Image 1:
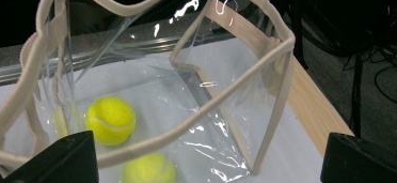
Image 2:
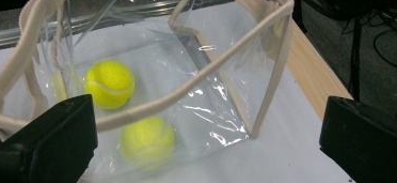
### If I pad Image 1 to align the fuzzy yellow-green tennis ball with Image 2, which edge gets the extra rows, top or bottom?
bottom

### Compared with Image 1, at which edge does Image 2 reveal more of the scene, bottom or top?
bottom

